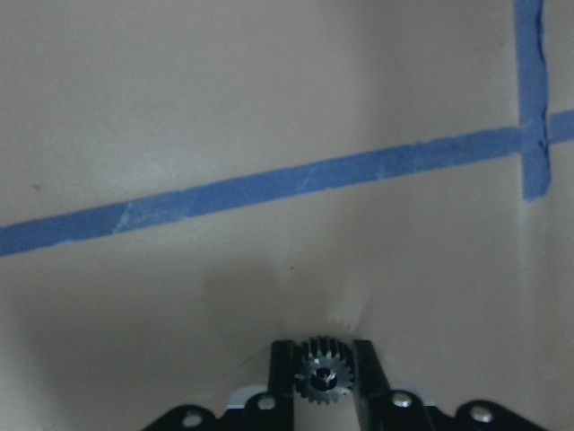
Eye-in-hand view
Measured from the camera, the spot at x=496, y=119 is 0.137 metres away.
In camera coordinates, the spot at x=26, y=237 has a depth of 0.140 metres.
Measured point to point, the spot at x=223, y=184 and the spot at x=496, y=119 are 0.092 metres apart.
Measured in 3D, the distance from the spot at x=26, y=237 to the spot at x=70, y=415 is 0.071 metres.
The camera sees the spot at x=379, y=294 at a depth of 0.151 metres.
